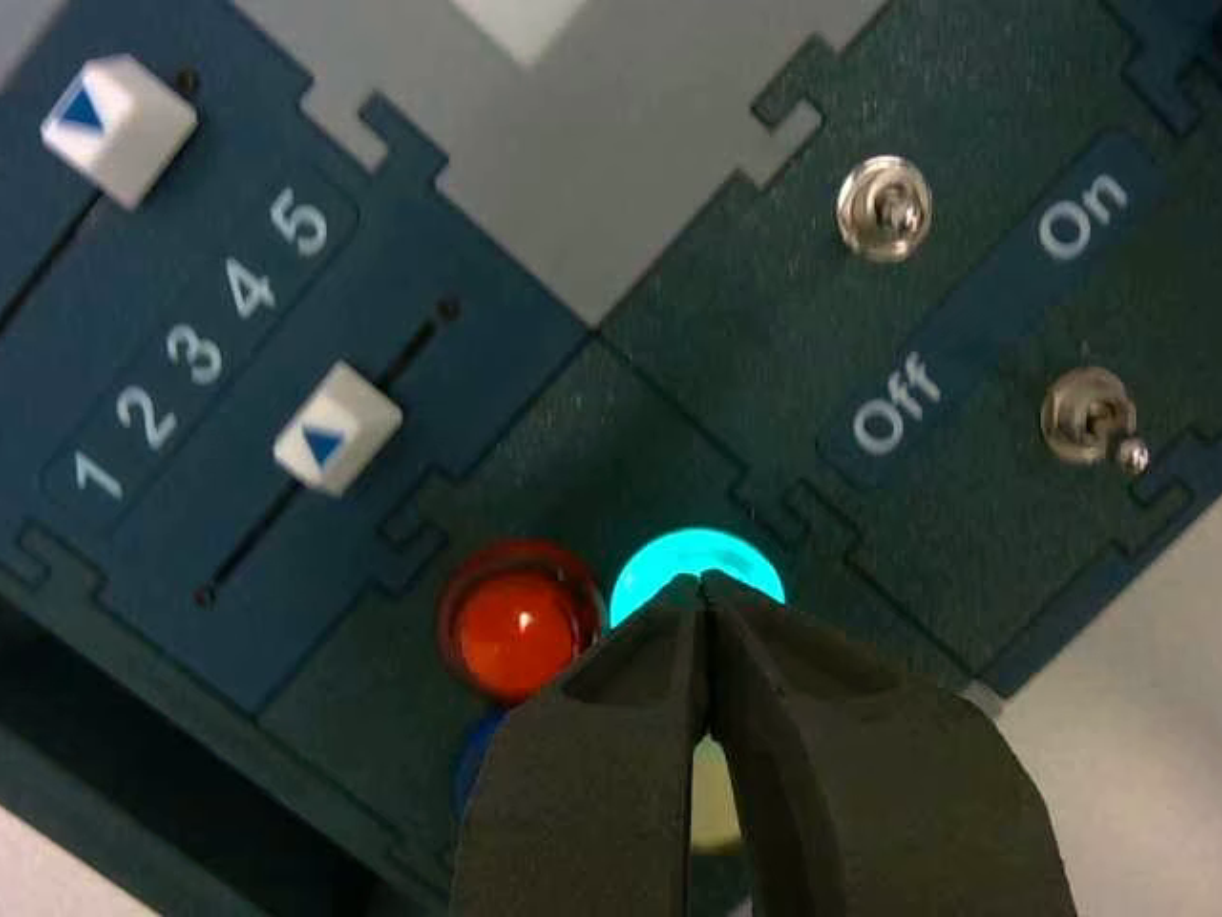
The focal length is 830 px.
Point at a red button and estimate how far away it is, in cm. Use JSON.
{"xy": [520, 606], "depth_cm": 14.7}
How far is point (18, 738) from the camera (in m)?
0.158
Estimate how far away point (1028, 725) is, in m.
0.252
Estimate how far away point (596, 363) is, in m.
0.148
